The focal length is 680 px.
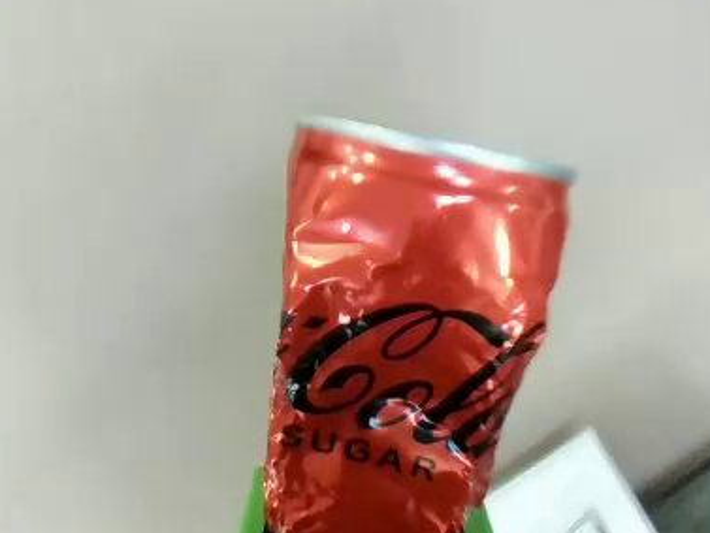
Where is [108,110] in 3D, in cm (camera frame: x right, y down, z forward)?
(-7.9, -5.3, 20.7)

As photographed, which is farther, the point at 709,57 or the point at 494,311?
the point at 709,57

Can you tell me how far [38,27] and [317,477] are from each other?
0.574 feet

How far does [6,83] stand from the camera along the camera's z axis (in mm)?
203

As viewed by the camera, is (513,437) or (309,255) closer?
(309,255)

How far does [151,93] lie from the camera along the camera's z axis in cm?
20.8

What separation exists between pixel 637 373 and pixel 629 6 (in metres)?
0.130

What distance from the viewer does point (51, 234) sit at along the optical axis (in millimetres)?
214

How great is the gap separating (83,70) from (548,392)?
0.633ft

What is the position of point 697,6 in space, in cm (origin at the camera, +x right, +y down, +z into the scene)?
(11.9, -9.5, 20.8)

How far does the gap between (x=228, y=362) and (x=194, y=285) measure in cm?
2.9

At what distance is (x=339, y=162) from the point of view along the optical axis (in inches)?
4.16

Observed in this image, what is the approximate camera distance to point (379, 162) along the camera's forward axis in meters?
0.104

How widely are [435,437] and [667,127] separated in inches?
6.33

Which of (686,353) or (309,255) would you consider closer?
(309,255)

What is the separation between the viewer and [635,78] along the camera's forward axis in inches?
8.38

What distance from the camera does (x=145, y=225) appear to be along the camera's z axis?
8.49 inches

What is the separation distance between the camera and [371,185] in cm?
10.5

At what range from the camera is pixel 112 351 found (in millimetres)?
222

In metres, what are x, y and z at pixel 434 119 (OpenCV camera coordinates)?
(0.025, -0.047, 0.214)

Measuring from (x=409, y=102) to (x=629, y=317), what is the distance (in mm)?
107
